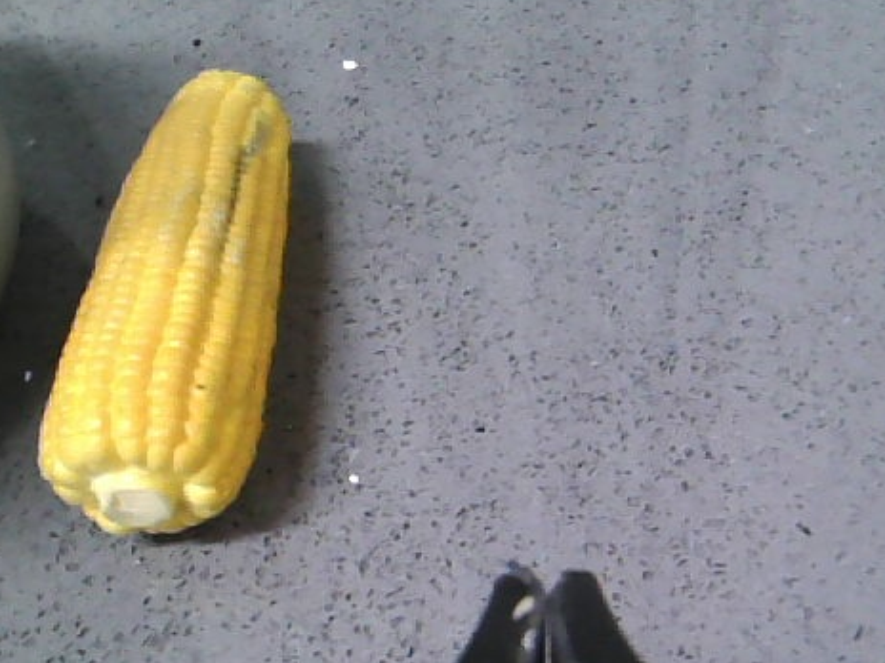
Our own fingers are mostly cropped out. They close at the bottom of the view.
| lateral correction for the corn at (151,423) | left by 8.7 centimeters |
